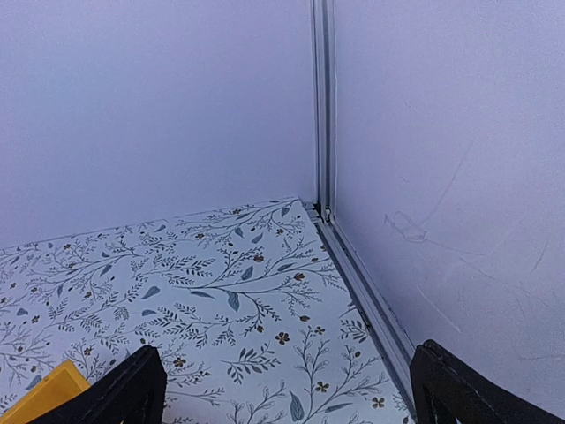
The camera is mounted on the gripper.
far object the point at (x=328, y=217) vs the point at (x=98, y=382): point at (x=328, y=217)
farther target (the point at (x=222, y=41), the point at (x=102, y=389)): point at (x=222, y=41)
the point at (x=44, y=175) z-depth (m): 0.462
distance from camera to the point at (x=195, y=411) (m): 0.259
